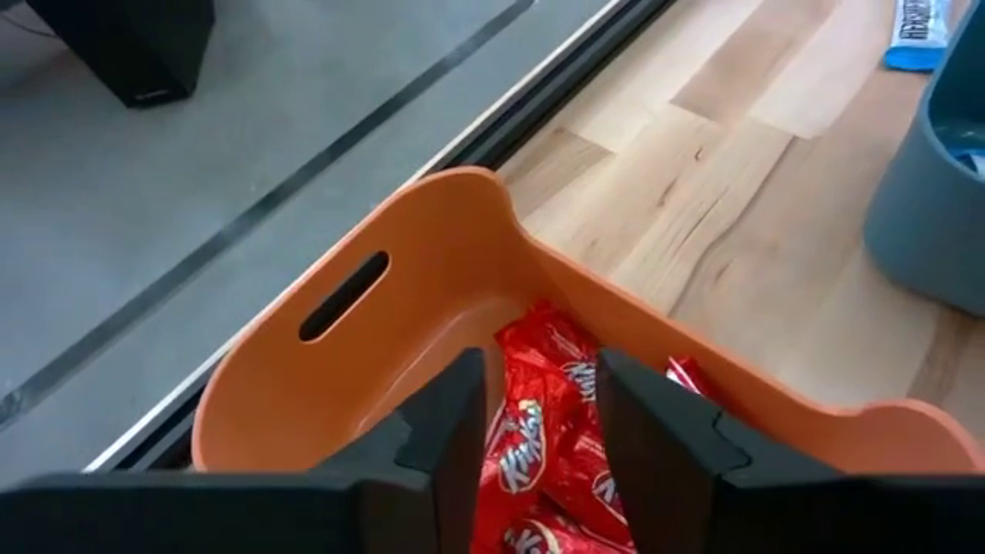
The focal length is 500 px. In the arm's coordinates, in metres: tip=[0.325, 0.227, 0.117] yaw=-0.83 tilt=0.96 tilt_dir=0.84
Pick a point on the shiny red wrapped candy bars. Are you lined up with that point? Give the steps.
Shiny red wrapped candy bars: at (542, 439)
Where the gripper would land if it went straight down: (558, 468)
Offset right in the picture ≈ -0.005 m
Offset up in the picture ≈ 0.008 m
Picture right, in the arm's axes = (cos(yaw), sin(yaw)) = (cos(-0.83), sin(-0.83)) = (0.675, -0.738)
Picture up, in the arm's axes = (-sin(yaw), cos(yaw)) = (0.738, 0.675)
Move = offset right · picture right + offset up · picture up = -0.005 · (0.675, -0.738) + 0.008 · (0.738, 0.675) = (0.003, 0.009) m
New position = tip + move = (0.325, 0.227) + (0.003, 0.009) = (0.328, 0.236) m
Distance to move = √(0.003² + 0.009²) = 0.009 m
Lined up (within 0.02 m)? 0.009 < 0.02, so yes
